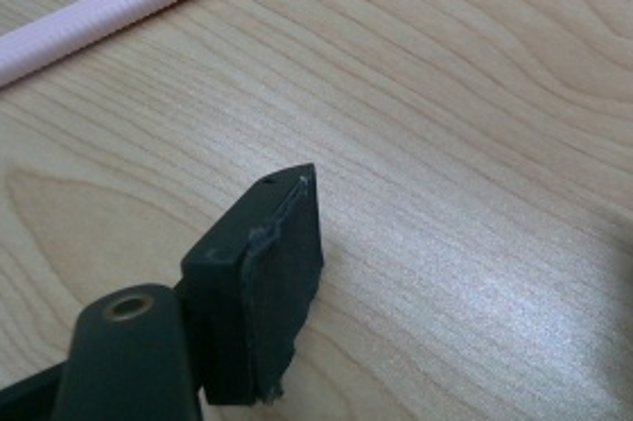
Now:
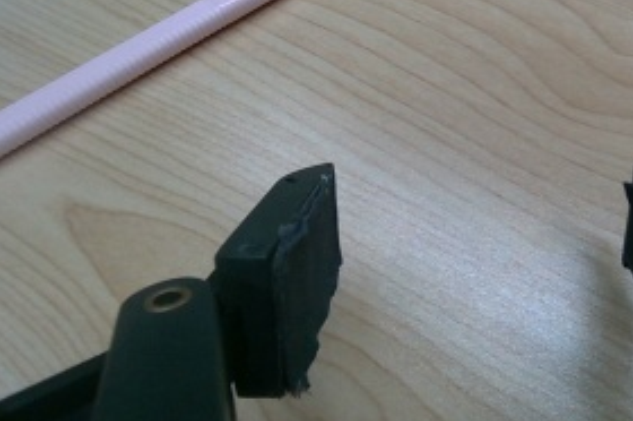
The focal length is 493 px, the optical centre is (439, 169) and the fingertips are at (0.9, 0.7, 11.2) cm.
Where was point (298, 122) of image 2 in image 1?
[274, 91]
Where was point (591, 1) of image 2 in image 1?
out of view
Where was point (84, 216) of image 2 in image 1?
[28, 183]
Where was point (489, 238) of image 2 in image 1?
[476, 223]
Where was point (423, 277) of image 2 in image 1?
[402, 262]
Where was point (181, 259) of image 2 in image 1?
[135, 233]
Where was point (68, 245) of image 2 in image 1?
[7, 214]
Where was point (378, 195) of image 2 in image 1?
[357, 173]
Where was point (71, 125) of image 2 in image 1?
[21, 85]
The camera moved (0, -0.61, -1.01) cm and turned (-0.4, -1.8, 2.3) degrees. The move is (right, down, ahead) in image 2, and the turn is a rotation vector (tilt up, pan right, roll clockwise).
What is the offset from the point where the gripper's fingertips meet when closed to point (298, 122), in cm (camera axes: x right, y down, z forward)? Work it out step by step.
Match in image 1: (274, 91)
Lens distortion: small
With the camera's turn undone = (274, 91) rotated by (0.4, 1.8, -2.3) degrees = (288, 95)
Disparity in y = 95 - 122 = -27 px
Pixels from centre = 95 - 169 = -74 px
Depth = (focal length * move down - pixels from centre * move ahead) / disparity = (493 * (-0.61) - (-74) * (-1.01)) / (-27) = (-300.73 - 74.74) / (-27) = -375.47 / (-27) = 13.9 cm
Right of the camera = (x - centre x) * depth / focal length = (298 - 439) * 13.9 / 493 = -4.0 cm
Down from the camera = (y - centre y) * depth / focal length = (122 - 169) * 13.9 / 493 = -1.3 cm
Offset = (right, down, depth) - fingertips = (-4.0, -1.3, 13.9) - (0.9, 0.7, 11.2) = (-4.9, -2.0, 2.7) cm
Between the fingers? no
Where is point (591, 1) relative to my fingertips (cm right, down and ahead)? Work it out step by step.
Match in image 1: out of view, so can't triangulate
Depth ≈ 15.9 cm
Right of the camera = (x - centre x) * depth / focal length = (591 - 439) * 15.9 / 493 = 4.9 cm
Down from the camera = (y - centre y) * depth / focal length = (1 - 169) * 15.9 / 493 = -5.4 cm
Offset = (right, down, depth) - fingertips = (4.9, -5.4, 15.9) - (0.9, 0.7, 11.2) = (4.0, -6.1, 4.7) cm
Between the fingers? no
